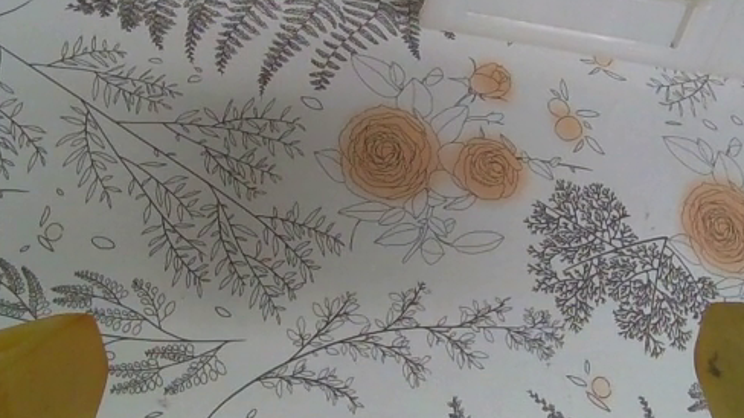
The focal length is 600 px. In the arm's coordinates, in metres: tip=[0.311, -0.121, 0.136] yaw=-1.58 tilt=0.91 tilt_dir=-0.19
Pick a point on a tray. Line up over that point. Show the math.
Tray: pixel (567, 17)
Where the gripper would land: (319, 373)
Error right in the picture ≈ 0.087 m
Error up in the picture ≈ 0.127 m
Picture right, in the arm's axes = (cos(yaw), sin(yaw)) = (cos(-1.58), sin(-1.58)) = (-0.009, -1.000)
Picture up, in the arm's axes = (-sin(yaw), cos(yaw)) = (1.000, -0.009)
Move = error right · picture right + error up · picture up = 0.087 · (-0.009, -1.000) + 0.127 · (1.000, -0.009) = (0.126, -0.088) m
Target = tip + move = (0.311, -0.121) + (0.126, -0.088) = (0.437, -0.209) m
Distance to move = √(0.126² + (-0.088)²) = 0.154 m
Lined up before moving (within 0.02 m)? 0.154 ≥ 0.02, so no
